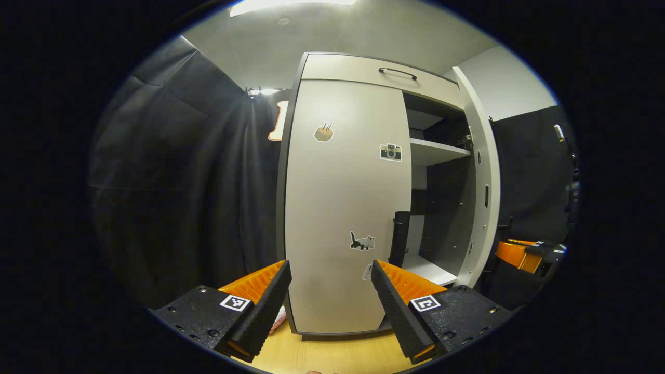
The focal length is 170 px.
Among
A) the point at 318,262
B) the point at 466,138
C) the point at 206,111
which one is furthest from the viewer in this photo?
the point at 206,111

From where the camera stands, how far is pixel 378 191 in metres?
0.31

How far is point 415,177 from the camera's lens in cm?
60.3

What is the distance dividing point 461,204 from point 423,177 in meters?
0.23

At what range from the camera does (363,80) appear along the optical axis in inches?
12.62

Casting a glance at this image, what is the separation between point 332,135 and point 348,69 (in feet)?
0.77

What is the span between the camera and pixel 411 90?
330mm

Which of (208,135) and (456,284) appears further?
(208,135)

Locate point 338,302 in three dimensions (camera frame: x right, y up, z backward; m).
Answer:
(0.014, -0.301, -0.306)

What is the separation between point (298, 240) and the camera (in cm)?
30.2

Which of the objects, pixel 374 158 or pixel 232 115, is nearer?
pixel 374 158

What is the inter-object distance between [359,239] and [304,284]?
16.8cm

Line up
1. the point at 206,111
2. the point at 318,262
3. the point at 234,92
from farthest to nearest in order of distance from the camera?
1. the point at 234,92
2. the point at 206,111
3. the point at 318,262

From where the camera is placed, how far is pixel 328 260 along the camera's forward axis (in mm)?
305

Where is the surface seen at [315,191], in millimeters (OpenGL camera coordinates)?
(-33, -5, -307)

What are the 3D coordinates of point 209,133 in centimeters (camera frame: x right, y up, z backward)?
(-54.3, 27.9, -54.0)

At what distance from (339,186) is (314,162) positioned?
2.80 inches

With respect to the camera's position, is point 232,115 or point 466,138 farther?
point 232,115

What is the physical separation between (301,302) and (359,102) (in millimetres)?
538

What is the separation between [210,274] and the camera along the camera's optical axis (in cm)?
49.6

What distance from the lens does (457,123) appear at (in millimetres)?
393

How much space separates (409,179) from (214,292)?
357mm

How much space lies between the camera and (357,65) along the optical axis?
0.32m
